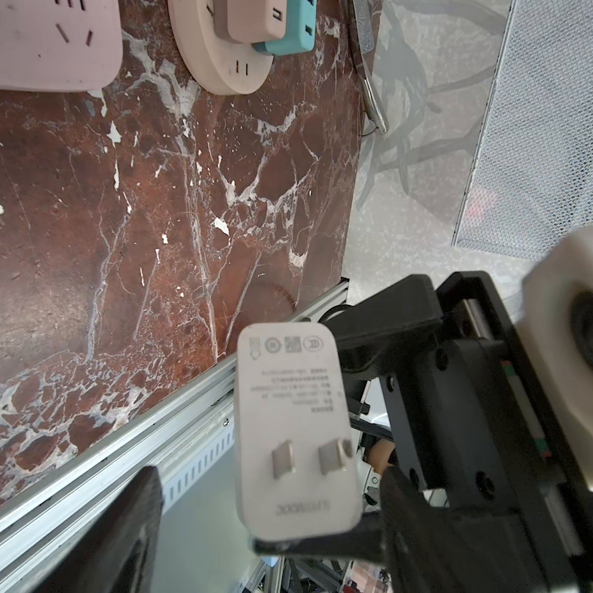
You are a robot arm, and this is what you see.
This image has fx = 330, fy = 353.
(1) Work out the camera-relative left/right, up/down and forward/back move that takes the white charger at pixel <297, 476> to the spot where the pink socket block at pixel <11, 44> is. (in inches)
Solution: Left 5 in / up 6 in / forward 2 in.
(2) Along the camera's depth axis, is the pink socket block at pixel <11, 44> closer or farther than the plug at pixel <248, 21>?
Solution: Closer.
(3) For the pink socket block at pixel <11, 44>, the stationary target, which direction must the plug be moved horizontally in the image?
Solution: Left.
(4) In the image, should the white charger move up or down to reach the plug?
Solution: Up.
